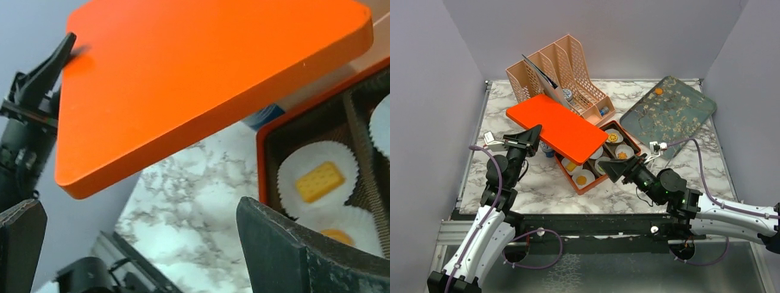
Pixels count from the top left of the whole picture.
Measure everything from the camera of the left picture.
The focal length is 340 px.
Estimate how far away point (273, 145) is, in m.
0.418
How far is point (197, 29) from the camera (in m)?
0.242
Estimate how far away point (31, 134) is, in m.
0.351
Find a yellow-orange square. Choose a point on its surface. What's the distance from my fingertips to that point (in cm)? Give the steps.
Where the fingertips would meet: pixel (137, 207), depth ≈ 14.9 cm
Yellow-orange square: pixel (320, 180), depth ≈ 37.2 cm
Forward = object depth - fingertip depth = 37.2 - 14.9 = 22.3 cm
Right of the fingertips ≈ 19.3 cm
Down from the fingertips ≈ -0.1 cm
Distance = √(forward² + right² + down²) = √(22.3² + 19.3² + (-0.1)²) = 29.5 cm
